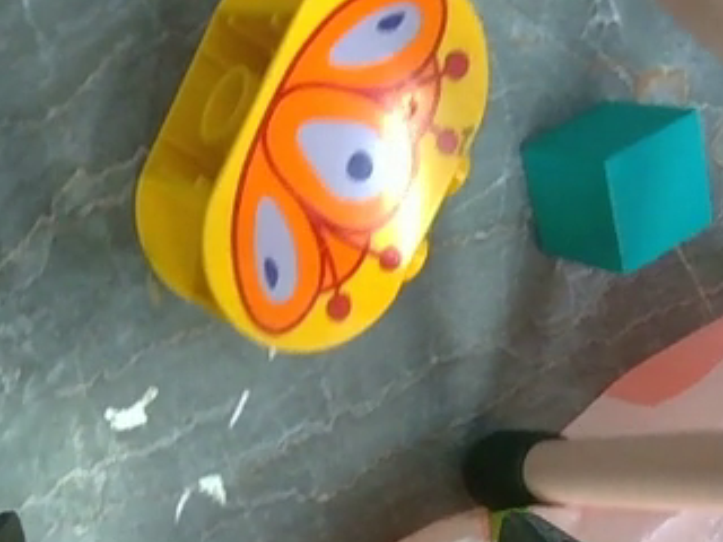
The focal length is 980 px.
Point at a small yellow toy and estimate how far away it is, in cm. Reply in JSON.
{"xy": [308, 163], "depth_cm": 14.9}
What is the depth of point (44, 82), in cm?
15.9
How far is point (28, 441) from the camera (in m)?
0.178
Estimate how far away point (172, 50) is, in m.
0.166
